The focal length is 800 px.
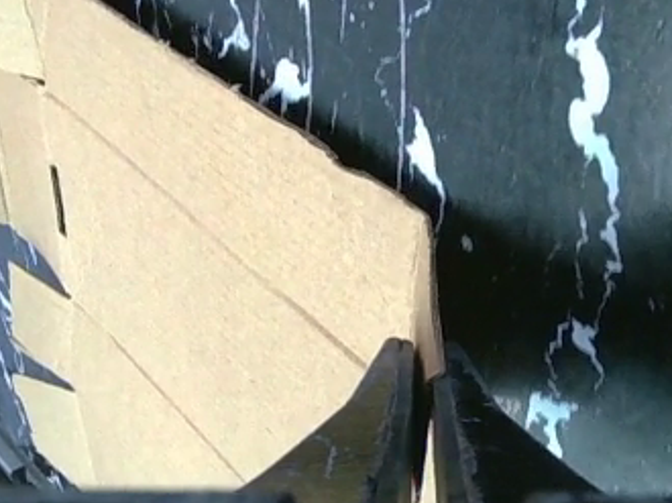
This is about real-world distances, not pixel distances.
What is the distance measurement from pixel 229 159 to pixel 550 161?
9.5 cm

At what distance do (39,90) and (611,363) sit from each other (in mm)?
222

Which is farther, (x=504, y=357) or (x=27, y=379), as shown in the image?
(x=27, y=379)

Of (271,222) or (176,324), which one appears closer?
(271,222)

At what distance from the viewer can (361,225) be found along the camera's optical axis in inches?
6.54

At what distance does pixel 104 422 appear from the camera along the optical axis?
0.353 metres

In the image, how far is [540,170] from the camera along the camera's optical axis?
0.423 feet

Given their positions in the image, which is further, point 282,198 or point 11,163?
point 11,163

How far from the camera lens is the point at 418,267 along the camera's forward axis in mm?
155

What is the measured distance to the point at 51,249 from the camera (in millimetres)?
330

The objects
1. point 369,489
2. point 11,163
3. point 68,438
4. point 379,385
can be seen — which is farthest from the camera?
point 68,438

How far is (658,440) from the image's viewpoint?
5.01 inches

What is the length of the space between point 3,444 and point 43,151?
33.9 cm

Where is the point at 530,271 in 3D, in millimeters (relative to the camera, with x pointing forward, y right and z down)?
(138, 34, 4)

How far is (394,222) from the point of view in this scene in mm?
157

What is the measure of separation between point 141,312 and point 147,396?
4.0 cm

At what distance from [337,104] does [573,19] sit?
6.1 cm

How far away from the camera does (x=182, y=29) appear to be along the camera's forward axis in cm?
20.3

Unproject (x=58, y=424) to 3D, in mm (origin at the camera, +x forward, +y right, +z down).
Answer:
(414, -137, 86)

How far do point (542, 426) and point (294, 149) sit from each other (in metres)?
0.078

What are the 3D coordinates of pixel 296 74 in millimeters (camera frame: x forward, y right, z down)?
(173, -8, -38)

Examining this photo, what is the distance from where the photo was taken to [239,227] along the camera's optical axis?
0.207 metres

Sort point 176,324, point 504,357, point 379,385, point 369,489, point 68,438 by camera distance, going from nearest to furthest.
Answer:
point 369,489
point 379,385
point 504,357
point 176,324
point 68,438
